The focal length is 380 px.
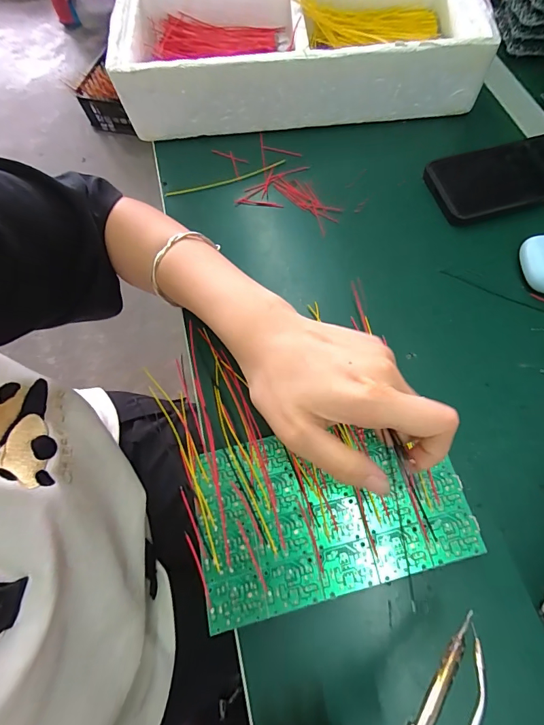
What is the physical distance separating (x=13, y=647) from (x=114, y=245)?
0.251 m

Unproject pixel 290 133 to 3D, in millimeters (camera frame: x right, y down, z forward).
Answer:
(22, -262, 411)

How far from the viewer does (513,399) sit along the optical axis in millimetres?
289

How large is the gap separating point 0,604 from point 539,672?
0.304 m

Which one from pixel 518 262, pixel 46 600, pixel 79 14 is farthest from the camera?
pixel 79 14

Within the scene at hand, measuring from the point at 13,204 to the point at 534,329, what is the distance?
1.294ft

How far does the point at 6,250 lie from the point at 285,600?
0.898 ft

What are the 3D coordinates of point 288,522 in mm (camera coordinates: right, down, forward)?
(13, 102, 264)

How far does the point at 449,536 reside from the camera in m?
0.250

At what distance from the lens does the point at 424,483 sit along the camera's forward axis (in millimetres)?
261

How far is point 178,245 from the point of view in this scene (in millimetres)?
283

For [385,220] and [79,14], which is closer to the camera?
[385,220]

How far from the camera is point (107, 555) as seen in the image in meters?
0.305

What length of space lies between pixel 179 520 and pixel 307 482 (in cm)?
16.4

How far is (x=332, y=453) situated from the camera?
0.201 m

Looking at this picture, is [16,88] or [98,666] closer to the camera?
[98,666]

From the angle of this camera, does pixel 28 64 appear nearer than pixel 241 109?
No

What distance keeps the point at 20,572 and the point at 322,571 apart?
0.554 feet

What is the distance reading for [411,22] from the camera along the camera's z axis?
0.405 m

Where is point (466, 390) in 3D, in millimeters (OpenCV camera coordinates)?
(155, 20, 295)

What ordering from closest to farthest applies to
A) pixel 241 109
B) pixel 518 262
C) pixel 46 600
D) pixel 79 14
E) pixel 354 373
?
pixel 354 373
pixel 46 600
pixel 518 262
pixel 241 109
pixel 79 14

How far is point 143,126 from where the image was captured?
1.323 ft

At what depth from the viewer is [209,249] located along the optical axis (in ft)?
0.962
